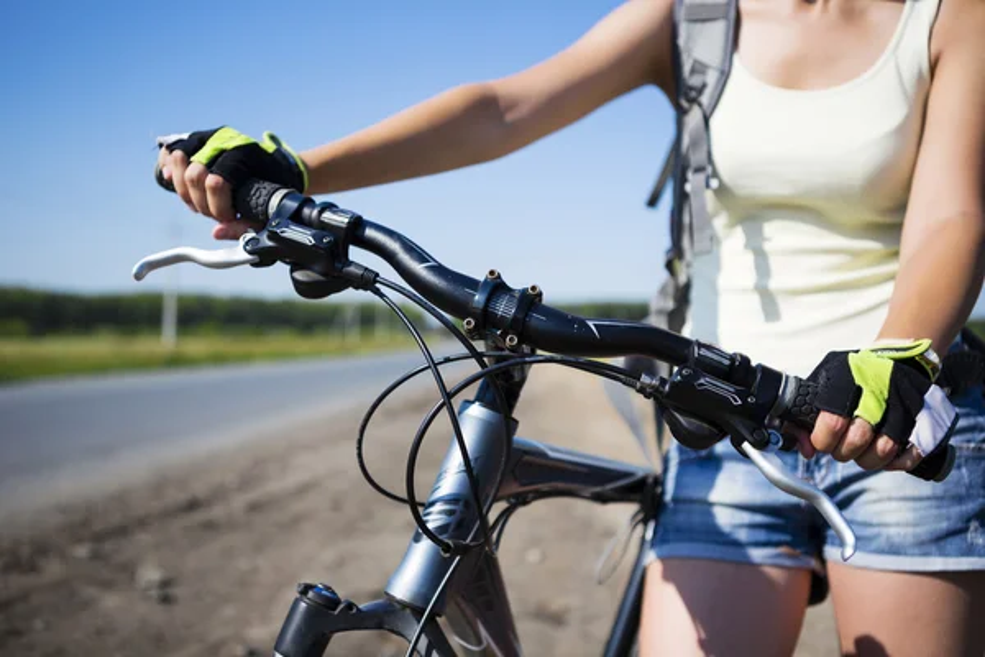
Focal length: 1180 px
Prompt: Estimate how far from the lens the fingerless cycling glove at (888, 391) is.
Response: The camera's distance to the fingerless cycling glove at (888, 391) comes out to 85.9 cm.

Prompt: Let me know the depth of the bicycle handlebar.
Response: Looking through the camera, the bicycle handlebar is about 87.1 cm away.

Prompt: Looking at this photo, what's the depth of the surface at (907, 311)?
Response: Measured from the camera, the surface at (907, 311) is 101.8 cm away.

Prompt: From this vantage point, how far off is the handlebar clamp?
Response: The estimated depth of the handlebar clamp from the camera is 86.5 cm.

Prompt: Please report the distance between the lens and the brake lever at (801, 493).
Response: Along the camera's viewing axis, the brake lever at (801, 493) is 84.4 cm out.

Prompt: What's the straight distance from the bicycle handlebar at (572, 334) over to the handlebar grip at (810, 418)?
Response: The segment joining the bicycle handlebar at (572, 334) and the handlebar grip at (810, 418) has a length of 18.5 cm.

